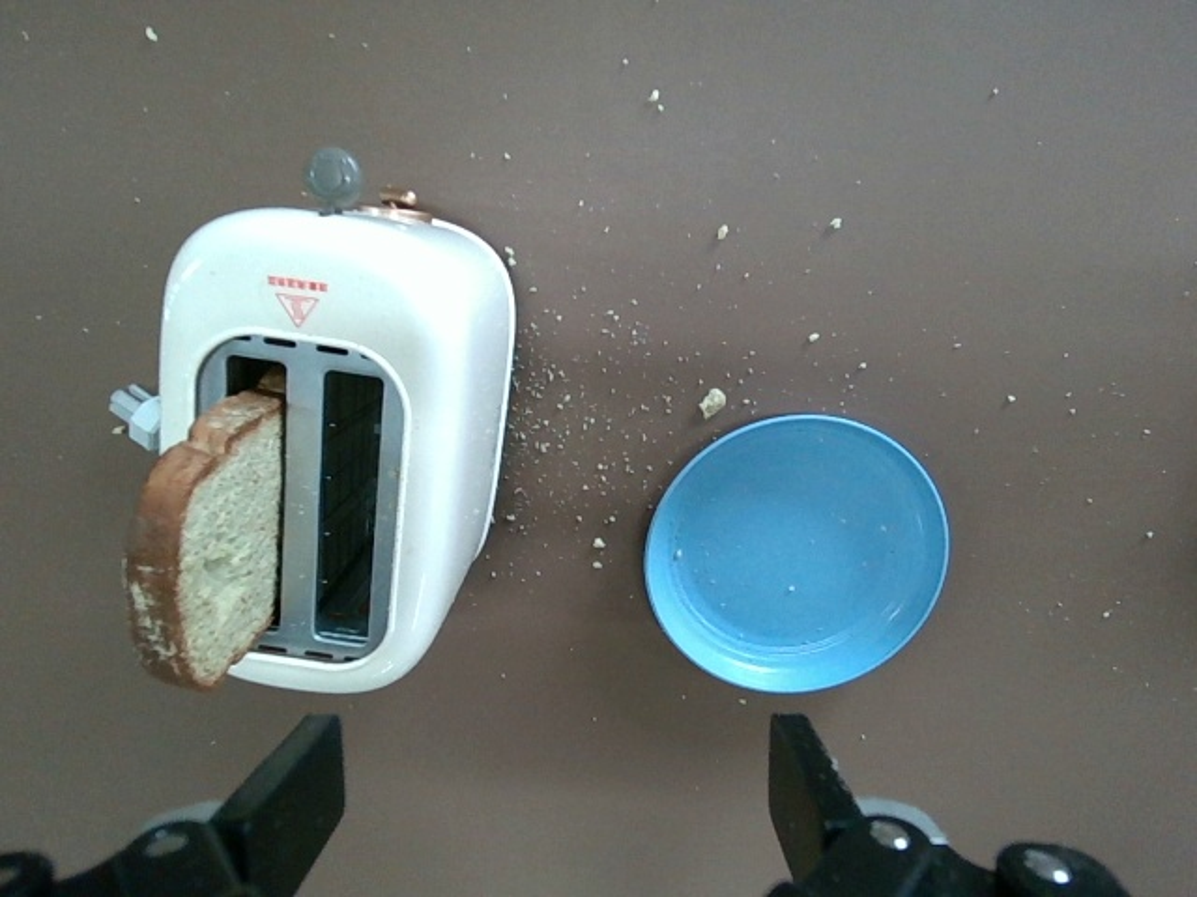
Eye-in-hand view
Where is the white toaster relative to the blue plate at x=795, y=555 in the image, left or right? left
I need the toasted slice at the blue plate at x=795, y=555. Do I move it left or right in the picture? right
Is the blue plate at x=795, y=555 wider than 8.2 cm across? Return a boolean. true
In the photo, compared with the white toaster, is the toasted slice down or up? down
